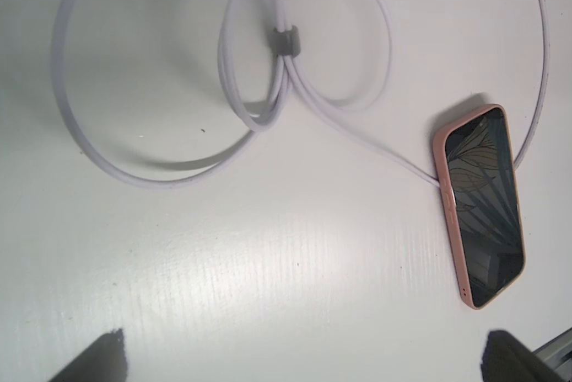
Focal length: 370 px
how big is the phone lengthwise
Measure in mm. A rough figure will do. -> 147
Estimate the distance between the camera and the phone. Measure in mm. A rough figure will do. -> 288
